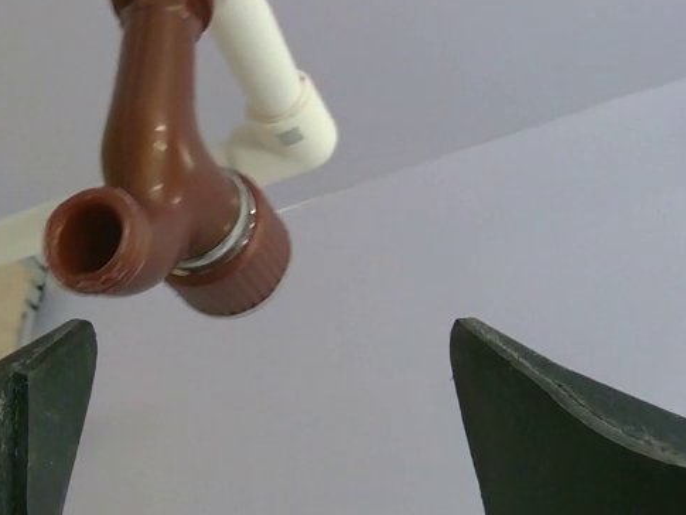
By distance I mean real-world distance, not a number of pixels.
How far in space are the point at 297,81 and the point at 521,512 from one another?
8.15 inches

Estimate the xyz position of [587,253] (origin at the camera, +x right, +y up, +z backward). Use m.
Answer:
(0.215, 0.003, -0.571)

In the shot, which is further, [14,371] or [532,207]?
[532,207]

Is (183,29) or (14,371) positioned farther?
(183,29)

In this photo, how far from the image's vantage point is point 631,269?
55.0 centimetres

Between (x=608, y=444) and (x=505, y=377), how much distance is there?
35 millimetres

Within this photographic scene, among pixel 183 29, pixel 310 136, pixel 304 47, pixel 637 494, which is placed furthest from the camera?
pixel 304 47

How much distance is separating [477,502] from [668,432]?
41.8cm

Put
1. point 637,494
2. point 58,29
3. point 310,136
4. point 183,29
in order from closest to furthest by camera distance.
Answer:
point 637,494 → point 183,29 → point 310,136 → point 58,29

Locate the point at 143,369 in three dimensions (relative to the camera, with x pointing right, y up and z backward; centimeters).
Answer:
(-20.9, -11.7, -62.1)

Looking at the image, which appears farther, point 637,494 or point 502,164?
point 502,164

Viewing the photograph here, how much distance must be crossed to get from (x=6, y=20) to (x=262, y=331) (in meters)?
0.360

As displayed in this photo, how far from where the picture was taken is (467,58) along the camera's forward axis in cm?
60.2

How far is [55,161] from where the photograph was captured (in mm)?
600

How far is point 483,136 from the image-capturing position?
2.225ft

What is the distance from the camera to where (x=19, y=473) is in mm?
99

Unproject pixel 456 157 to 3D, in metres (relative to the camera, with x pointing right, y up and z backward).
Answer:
(0.120, 0.108, -0.686)

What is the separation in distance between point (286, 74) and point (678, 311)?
1.330ft

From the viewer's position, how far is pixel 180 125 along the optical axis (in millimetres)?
140

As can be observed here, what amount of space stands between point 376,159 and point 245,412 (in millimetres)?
304

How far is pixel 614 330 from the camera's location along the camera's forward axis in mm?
520

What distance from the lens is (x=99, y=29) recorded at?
50.8cm

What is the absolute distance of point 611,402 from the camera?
96mm
